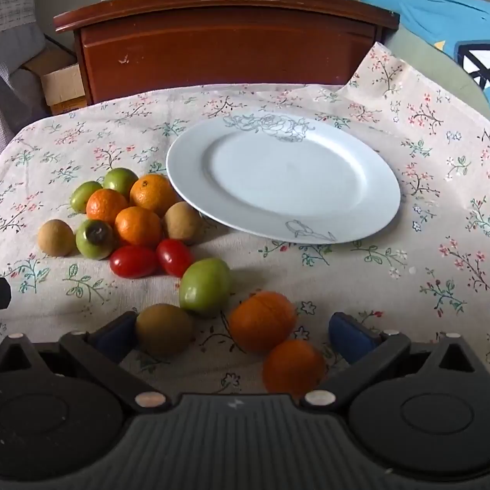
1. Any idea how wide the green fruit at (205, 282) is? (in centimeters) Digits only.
3
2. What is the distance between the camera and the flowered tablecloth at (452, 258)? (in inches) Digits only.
7
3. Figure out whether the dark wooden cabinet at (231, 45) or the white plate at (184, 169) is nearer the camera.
white plate
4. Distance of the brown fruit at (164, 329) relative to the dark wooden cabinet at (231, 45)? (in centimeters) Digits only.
38
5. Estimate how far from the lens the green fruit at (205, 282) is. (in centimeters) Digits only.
15
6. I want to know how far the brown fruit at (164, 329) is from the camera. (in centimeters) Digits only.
13
